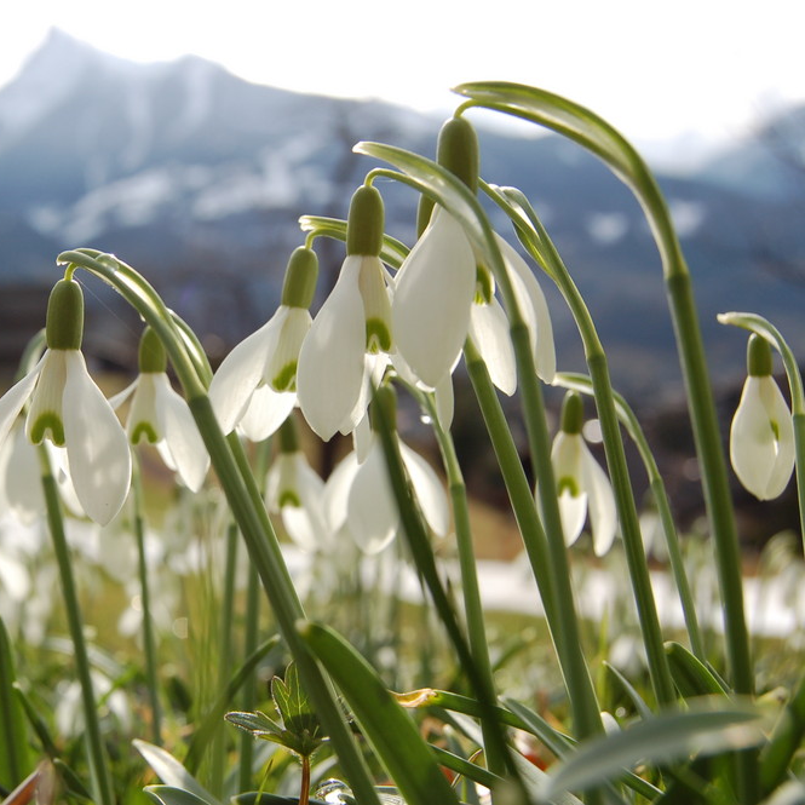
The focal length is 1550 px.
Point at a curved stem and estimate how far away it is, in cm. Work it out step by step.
Pixel: (609, 432)
Edges: (518, 193), (674, 697)
Apparent size = √((674 - 518)² + (697 - 193)²) = 528 px
Real size ≈ 5.9 cm
Depth = focal length · real size / apparent size = 1550 · 5.9 / 528 = 17.3 cm
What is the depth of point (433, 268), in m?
0.161
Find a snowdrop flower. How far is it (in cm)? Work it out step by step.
Pixel: (348, 326)
Edges: (323, 437), (377, 190)
Apparent size = √((377 - 323)² + (437 - 190)²) = 253 px
Real size ≈ 2.7 cm
Depth = focal length · real size / apparent size = 1550 · 2.7 / 253 = 16.5 cm
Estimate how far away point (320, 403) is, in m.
0.168
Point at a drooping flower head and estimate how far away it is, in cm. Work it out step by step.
Pixel: (437, 275)
Edges: (423, 384), (461, 118)
Apparent size = √((461 - 423)² + (384 - 118)²) = 269 px
Real size ≈ 2.8 cm
Depth = focal length · real size / apparent size = 1550 · 2.8 / 269 = 16.1 cm
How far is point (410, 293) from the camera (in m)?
0.160
